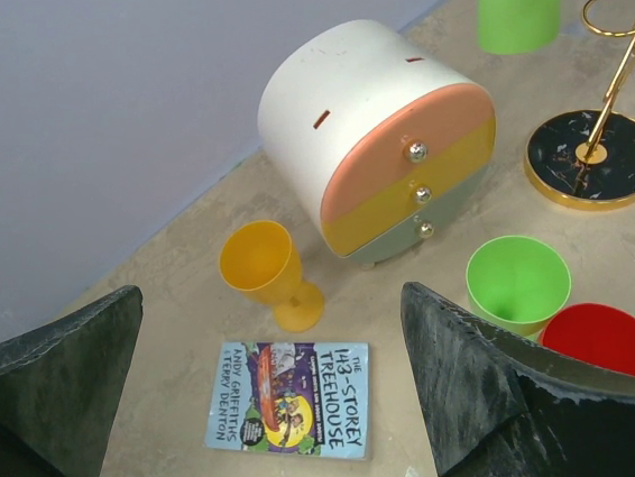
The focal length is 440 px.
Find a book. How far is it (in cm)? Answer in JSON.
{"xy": [284, 398], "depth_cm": 53.0}
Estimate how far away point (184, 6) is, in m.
0.584
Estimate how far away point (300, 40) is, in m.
0.727
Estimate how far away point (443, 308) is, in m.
0.115
